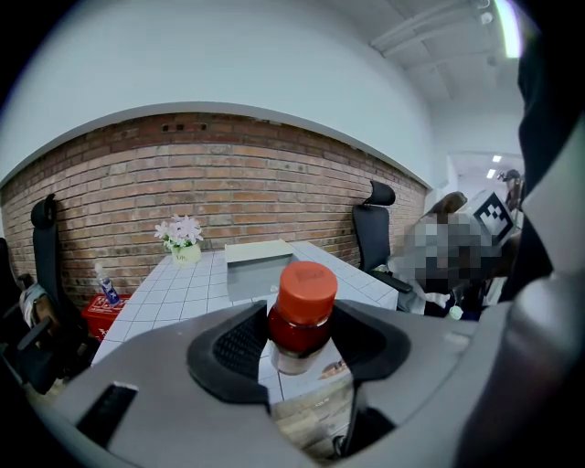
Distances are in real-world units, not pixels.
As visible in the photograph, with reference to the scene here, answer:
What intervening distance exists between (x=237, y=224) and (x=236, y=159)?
0.331 metres

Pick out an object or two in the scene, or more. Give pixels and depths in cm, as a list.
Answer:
- small bottle (300, 315): 6.2 cm

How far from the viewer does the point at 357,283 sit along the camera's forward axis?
0.431 meters

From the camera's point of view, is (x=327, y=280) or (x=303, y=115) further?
(x=303, y=115)

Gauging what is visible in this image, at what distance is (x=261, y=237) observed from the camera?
76.2 centimetres

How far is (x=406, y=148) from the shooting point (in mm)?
1024

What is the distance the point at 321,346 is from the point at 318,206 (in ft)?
2.808

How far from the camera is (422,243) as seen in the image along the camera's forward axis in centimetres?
57.1

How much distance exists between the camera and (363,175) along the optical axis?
1.003 meters

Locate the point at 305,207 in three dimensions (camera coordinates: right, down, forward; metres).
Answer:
(0.072, -0.158, 0.842)

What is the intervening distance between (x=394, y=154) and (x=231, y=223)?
53.98 inches

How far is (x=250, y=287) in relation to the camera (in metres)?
0.336

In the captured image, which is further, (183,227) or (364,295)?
(183,227)

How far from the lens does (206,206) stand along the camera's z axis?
601 mm

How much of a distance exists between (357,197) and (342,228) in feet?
0.939

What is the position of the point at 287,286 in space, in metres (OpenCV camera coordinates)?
(-0.003, 0.025, 0.063)

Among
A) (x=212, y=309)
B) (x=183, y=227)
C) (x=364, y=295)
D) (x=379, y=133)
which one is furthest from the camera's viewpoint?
(x=379, y=133)

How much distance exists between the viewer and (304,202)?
831 millimetres
